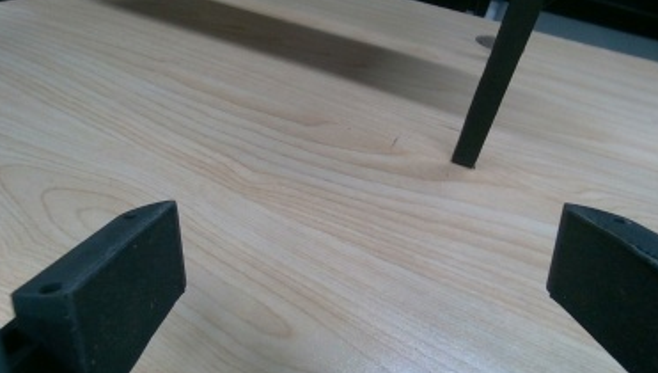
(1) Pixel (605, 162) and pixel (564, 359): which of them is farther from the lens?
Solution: pixel (605, 162)
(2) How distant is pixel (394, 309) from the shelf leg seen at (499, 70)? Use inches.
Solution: 3.2
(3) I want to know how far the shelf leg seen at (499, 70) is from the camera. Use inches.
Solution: 4.8
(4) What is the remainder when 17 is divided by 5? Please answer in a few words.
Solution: The remainder is 2
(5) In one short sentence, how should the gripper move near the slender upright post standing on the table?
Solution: It should move slowly and avoid bumping the post.
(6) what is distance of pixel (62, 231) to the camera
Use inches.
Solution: 4.1
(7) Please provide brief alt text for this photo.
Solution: Open gripper above a wooden surface
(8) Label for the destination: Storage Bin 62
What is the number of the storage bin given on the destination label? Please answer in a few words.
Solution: Storage bin 62
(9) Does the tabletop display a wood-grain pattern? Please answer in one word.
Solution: Yes
